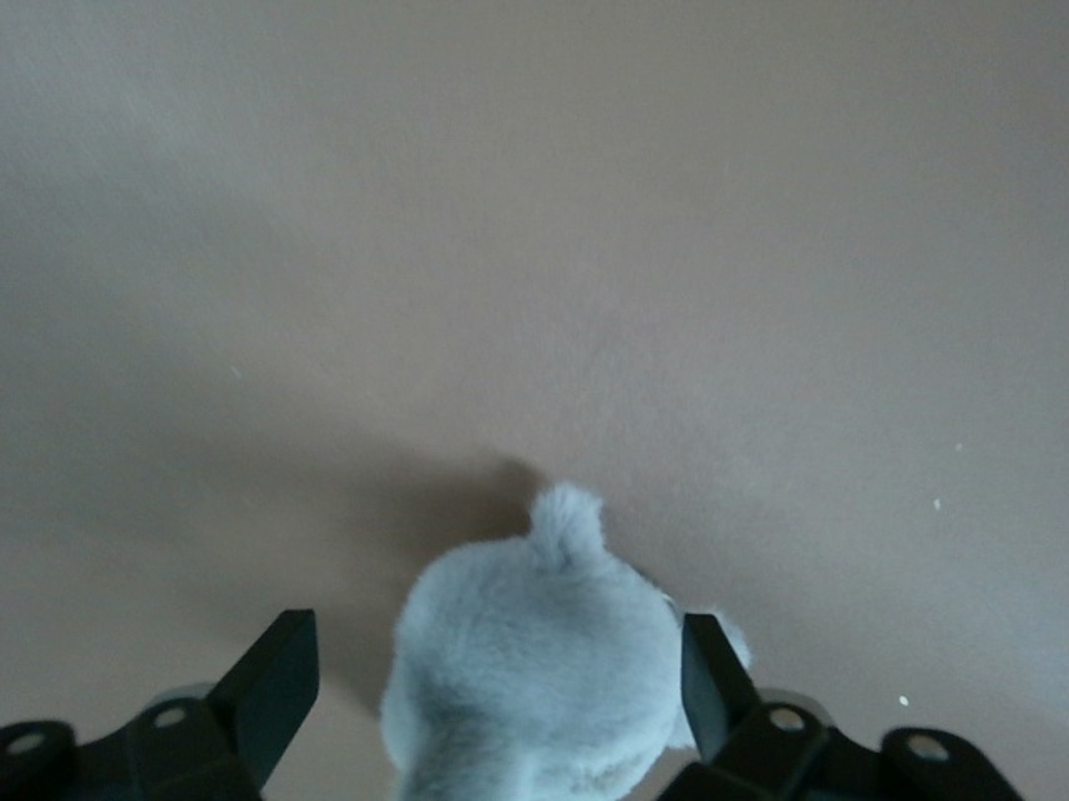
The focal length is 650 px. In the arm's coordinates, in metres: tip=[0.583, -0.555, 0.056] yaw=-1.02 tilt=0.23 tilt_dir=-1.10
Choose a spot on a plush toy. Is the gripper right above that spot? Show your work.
Plush toy: at (537, 651)
Where the gripper would land: (497, 648)
Gap right in the picture ≈ 0.010 m
Gap up in the picture ≈ -0.003 m
Picture right, in the arm's axes = (cos(yaw), sin(yaw)) = (cos(-1.02), sin(-1.02)) = (0.523, -0.852)
Picture up, in the arm's axes = (-sin(yaw), cos(yaw)) = (0.852, 0.523)
Move = gap right × picture right + gap up × picture up = 0.010 × (0.523, -0.852) + (-0.003) × (0.852, 0.523) = (0.003, -0.010) m
Goal = tip + move = (0.583, -0.555) + (0.003, -0.010) = (0.586, -0.565) m
Length of the move = √(0.003² + (-0.010)²) = 0.010 m
Lined up (within 0.02 m)? 0.010 < 0.02, so yes
